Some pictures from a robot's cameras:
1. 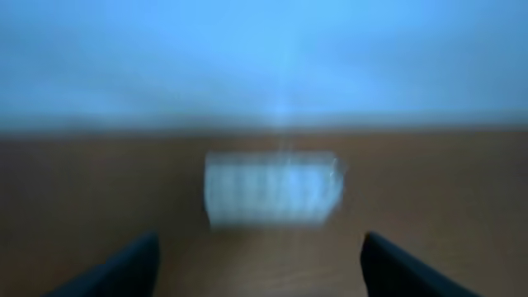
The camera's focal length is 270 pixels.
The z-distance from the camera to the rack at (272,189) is 13.7 in.
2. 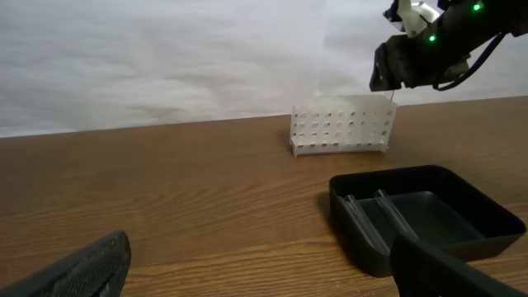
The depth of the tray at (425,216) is 13.9 in.
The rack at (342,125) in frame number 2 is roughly 4.2 in across.
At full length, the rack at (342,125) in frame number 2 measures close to 7.5 in.
